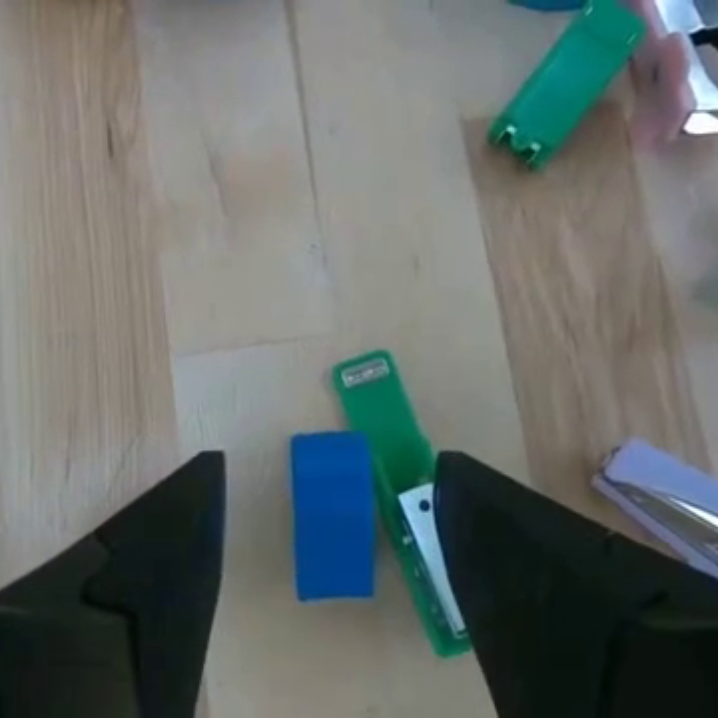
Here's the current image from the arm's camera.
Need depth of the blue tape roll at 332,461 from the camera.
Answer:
It's roughly 15 centimeters from the lens.
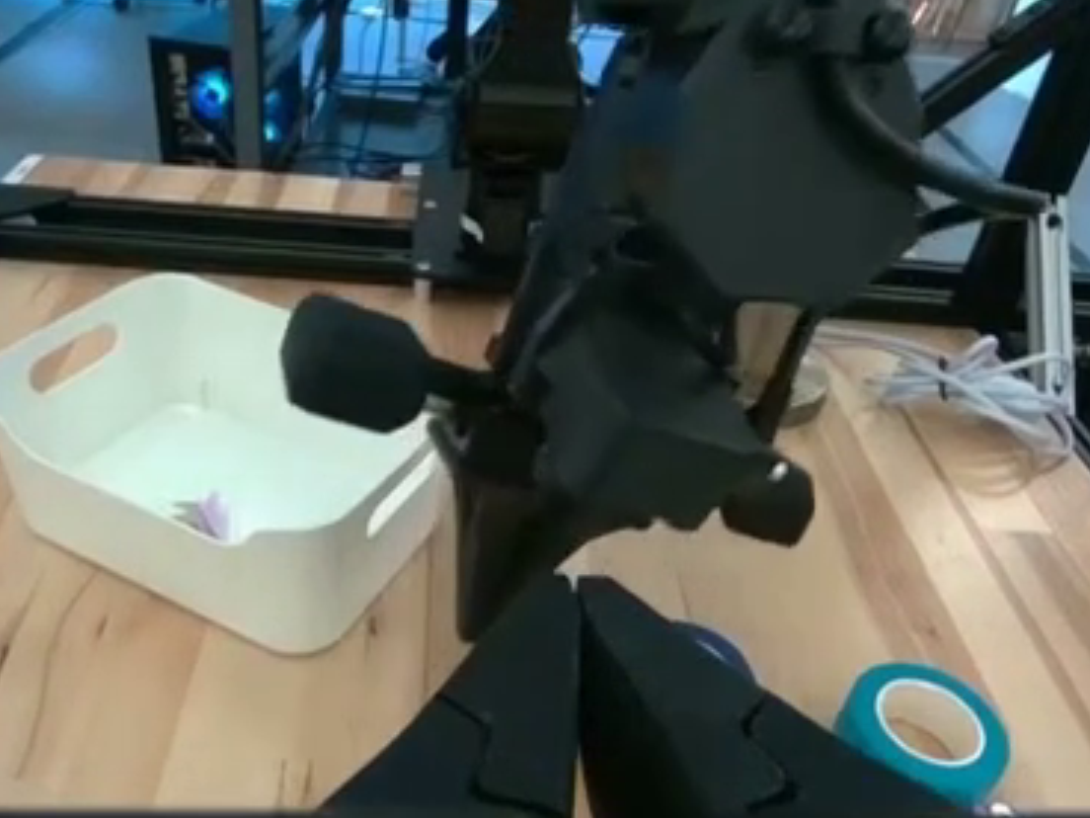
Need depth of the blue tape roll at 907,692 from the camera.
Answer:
It's roughly 40 centimeters from the lens.
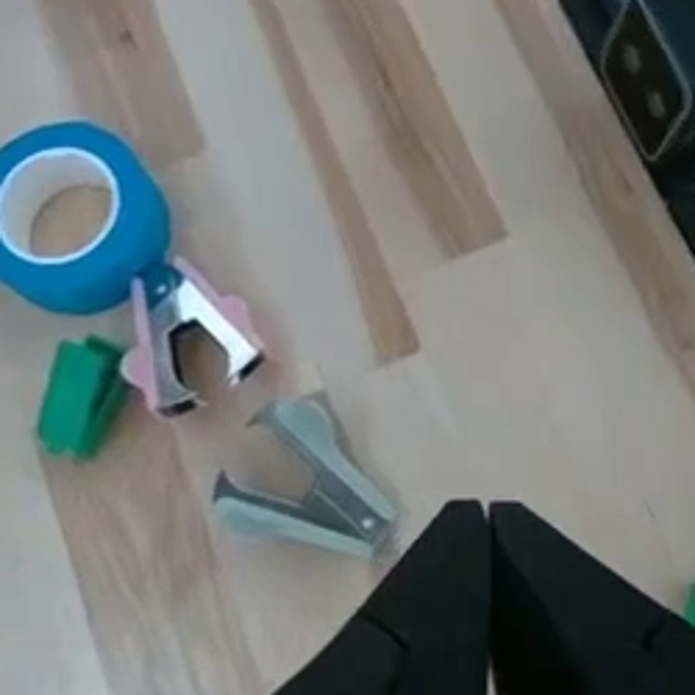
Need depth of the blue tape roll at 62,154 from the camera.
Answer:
It's roughly 30 centimeters from the lens.
